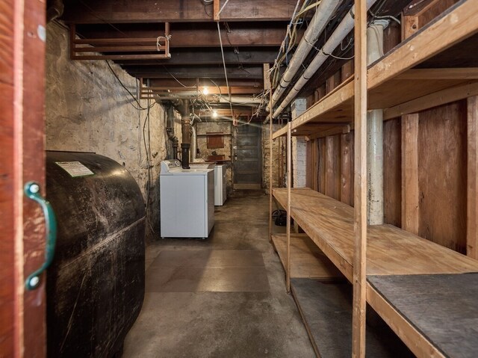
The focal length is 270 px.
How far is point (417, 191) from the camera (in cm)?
164.4
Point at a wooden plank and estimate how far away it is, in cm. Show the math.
Location: (289, 205)
Endpoints: (287, 291), (289, 122)
Span in pixels = sqrt((289 - 287)^2 + (291 - 122)^2) = 169 px
Real span ≈ 146.0 cm
Distance = focal length * real span / span in pixels = 270 * 146.0 / 169 = 233.3 cm
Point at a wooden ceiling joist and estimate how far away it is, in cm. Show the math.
Location: (187, 36)
Endpoints: (81, 36), (301, 36)
Span in pixels = 301 - 81 = 220 px
Real span ≈ 205.6 cm
Distance = focal length * real span / span in pixels = 270 * 205.6 / 220 = 252.3 cm
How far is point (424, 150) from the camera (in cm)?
160.4
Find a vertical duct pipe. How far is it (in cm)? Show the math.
Location: (374, 132)
Endpoints: (374, 22), (374, 223)
Span in pixels = 223 - 22 = 201 px
Real span ≈ 125.8 cm
Distance = focal length * real span / span in pixels = 270 * 125.8 / 201 = 169.0 cm
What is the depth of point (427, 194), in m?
1.59
